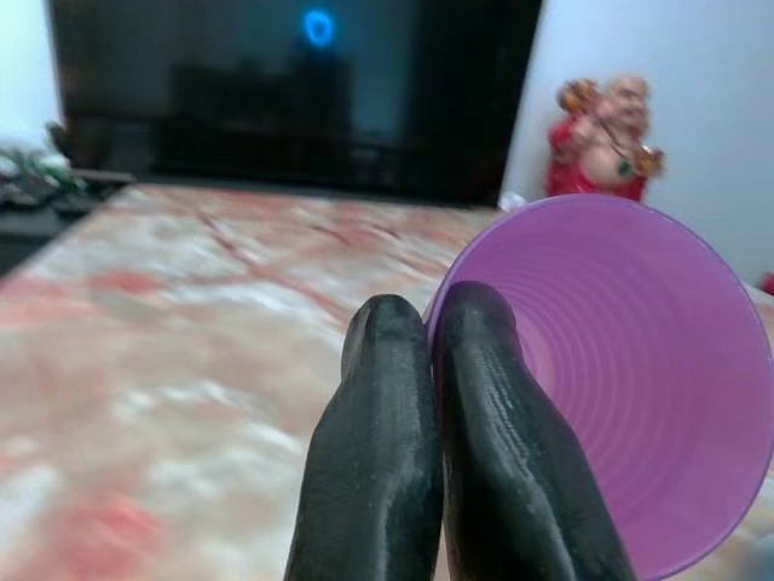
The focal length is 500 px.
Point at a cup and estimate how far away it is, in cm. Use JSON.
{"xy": [629, 375], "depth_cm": 13.1}
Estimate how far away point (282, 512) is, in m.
0.243
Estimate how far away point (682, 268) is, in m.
0.109
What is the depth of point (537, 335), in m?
0.150
